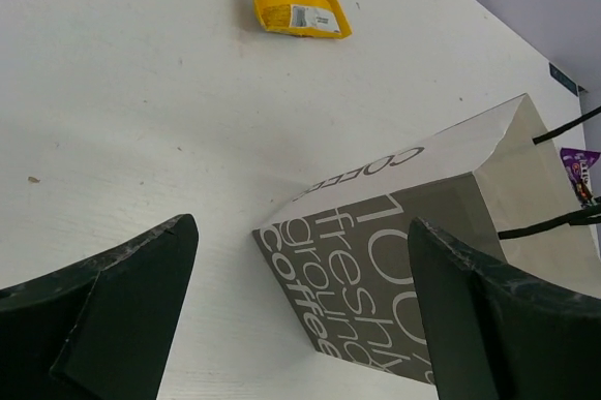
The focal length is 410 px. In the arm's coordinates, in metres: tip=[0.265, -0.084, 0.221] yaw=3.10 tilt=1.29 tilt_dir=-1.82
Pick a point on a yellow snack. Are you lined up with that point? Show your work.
Yellow snack: pixel (299, 14)
Where the gripper would land if it went straight down: (152, 274)
Error right in the picture ≈ 0.100 m
Error up in the picture ≈ 0.264 m
Picture right, in the arm's axes = (cos(yaw), sin(yaw)) = (cos(3.10), sin(3.10)) = (-0.999, 0.042)
Picture up, in the arm's axes = (-sin(yaw), cos(yaw)) = (-0.042, -0.999)
Move = error right * picture right + error up * picture up = 0.100 * (-0.999, 0.042) + 0.264 * (-0.042, -0.999) = (-0.111, -0.260) m
Goal = tip + move = (0.265, -0.084) + (-0.111, -0.260) = (0.154, -0.344) m
Length of the move = sqrt((-0.111)^2 + (-0.260)^2) = 0.283 m
Lined up (within 0.02 m)? 0.283 >= 0.02, so no
